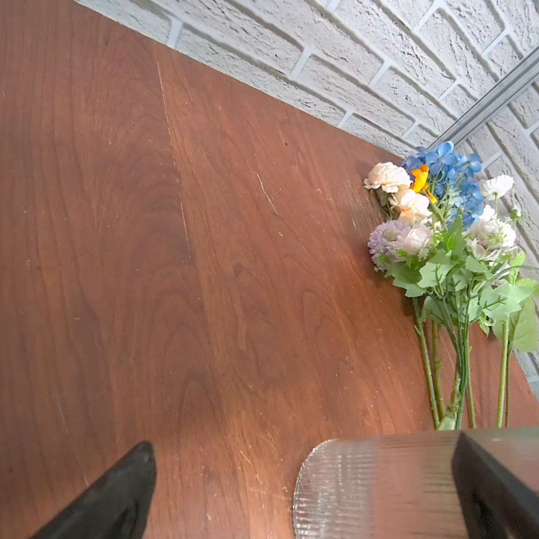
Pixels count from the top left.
Right now, the green stem located at 419,324 is 350 millimetres from the gripper tips.
